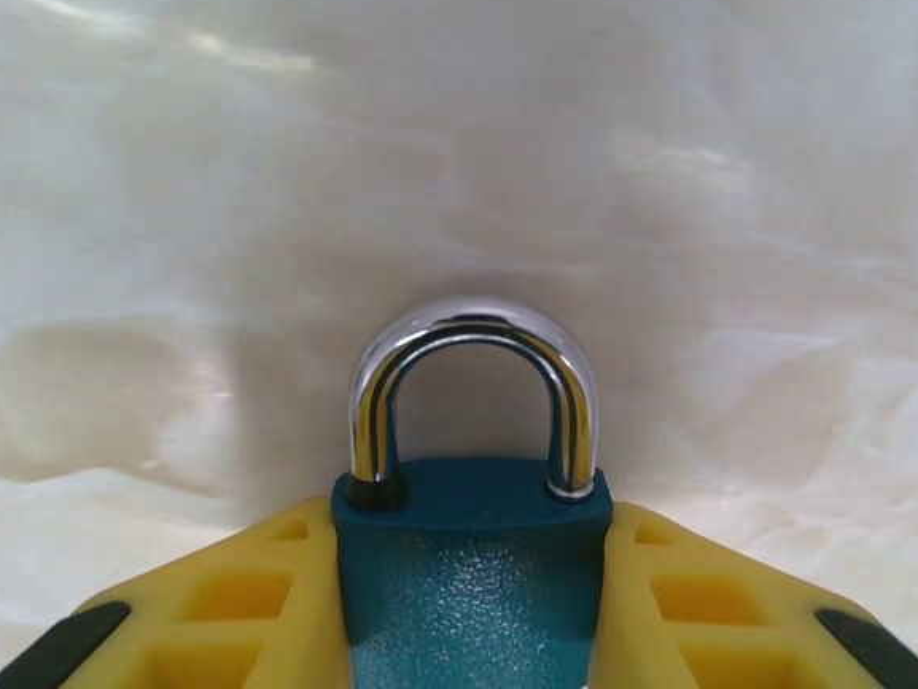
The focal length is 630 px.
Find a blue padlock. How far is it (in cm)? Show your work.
Location: (470, 557)
Edge pixels: (334, 493), (608, 493)
Size in the image = 608 − 334 = 274 px
Real size ≈ 3.8 cm
Distance from the camera = focal length × real size / size in the image = 630 × 3.8 / 274 = 8.7 cm
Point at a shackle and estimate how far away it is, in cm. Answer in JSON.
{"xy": [441, 323], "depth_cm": 7.9}
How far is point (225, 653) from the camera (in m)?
0.06
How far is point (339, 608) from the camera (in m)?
0.06
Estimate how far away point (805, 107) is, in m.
0.08
